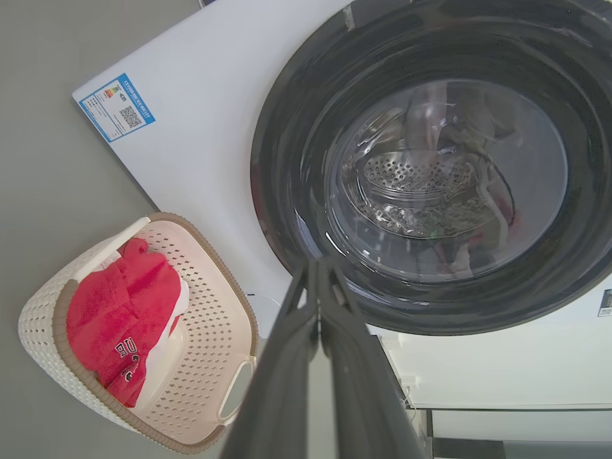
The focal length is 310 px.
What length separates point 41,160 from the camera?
41.6 centimetres

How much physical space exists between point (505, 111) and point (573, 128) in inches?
2.67

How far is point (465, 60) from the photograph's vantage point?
11.26 inches

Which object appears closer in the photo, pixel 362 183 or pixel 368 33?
pixel 368 33

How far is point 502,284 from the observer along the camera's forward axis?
0.430 m

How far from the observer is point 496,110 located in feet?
1.067

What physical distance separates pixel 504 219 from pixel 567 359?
1.138m

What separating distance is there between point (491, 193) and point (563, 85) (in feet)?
0.519

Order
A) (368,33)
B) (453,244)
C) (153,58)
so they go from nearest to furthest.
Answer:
(368,33), (153,58), (453,244)

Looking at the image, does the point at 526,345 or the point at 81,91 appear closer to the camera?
the point at 81,91

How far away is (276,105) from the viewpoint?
348 mm

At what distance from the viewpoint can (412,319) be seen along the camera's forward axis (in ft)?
1.628

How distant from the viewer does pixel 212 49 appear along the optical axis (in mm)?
347

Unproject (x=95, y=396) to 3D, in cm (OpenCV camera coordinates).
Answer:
(-20.8, 16.5, 31.2)

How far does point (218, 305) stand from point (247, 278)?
0.092 meters

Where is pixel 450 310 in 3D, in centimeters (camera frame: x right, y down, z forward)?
(22.3, 12.5, 47.1)

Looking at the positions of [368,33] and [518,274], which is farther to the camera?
[518,274]

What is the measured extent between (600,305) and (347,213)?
398mm

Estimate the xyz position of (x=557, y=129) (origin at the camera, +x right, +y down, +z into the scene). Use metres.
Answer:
(0.266, -0.106, 0.305)

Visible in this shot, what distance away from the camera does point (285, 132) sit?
14.41 inches

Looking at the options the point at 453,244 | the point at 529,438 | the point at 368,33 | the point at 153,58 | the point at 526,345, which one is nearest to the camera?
the point at 368,33

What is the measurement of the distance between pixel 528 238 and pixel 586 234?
0.213 feet

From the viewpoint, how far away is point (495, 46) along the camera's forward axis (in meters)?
0.266
